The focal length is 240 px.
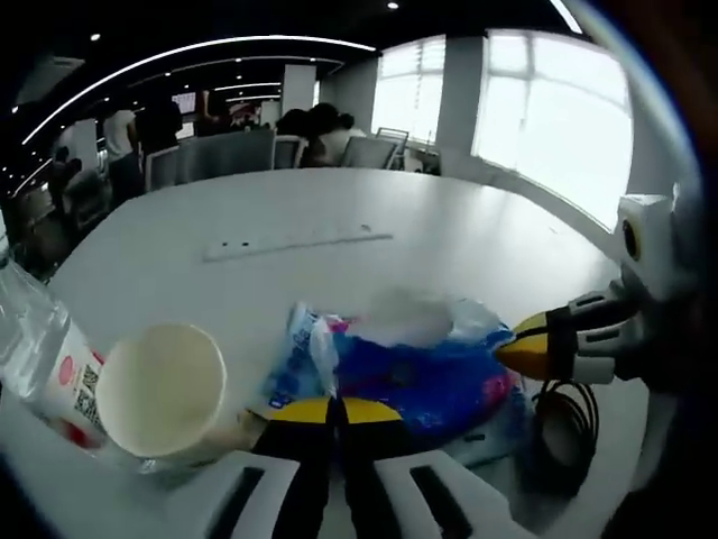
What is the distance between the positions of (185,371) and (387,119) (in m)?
4.144

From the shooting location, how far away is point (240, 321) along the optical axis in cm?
21.3

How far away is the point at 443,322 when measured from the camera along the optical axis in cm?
21.4

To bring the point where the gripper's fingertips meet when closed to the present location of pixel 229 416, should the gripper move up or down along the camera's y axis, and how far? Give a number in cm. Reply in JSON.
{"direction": "down", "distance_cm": 4.7}

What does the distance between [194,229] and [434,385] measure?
451 millimetres

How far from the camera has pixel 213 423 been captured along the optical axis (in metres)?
0.133

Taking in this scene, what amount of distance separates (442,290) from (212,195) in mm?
587

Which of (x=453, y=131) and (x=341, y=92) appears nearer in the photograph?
(x=453, y=131)

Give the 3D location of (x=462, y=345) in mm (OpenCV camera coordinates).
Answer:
(76, 42, 146)

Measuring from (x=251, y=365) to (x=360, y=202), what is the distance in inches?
14.49

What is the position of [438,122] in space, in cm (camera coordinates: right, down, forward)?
(108.3, -200.3, 234.0)

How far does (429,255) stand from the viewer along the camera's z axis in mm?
309

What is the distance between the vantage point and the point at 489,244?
0.350 metres

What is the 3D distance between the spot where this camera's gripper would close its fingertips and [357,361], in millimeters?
11

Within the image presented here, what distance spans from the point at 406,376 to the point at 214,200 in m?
0.576

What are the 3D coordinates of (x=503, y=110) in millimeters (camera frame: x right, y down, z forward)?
(1529, -1741, 1548)

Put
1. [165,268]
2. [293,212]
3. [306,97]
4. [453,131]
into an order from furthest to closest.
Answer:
[306,97] > [453,131] > [293,212] > [165,268]

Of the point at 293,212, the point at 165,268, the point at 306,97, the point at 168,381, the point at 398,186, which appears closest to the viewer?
the point at 168,381

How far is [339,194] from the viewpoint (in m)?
0.485

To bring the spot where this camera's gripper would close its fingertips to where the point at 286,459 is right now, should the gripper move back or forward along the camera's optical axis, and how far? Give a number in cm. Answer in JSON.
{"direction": "back", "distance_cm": 6.8}

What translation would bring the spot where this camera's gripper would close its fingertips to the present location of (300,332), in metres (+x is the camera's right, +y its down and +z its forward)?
(-0.041, -0.009, 0.072)

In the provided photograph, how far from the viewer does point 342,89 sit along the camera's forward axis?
370.7 centimetres

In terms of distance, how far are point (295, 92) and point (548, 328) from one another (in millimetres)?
5258

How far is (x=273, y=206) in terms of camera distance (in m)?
0.437

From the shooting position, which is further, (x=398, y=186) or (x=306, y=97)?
(x=306, y=97)

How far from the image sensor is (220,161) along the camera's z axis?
2.818 feet

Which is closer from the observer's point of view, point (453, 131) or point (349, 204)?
point (349, 204)
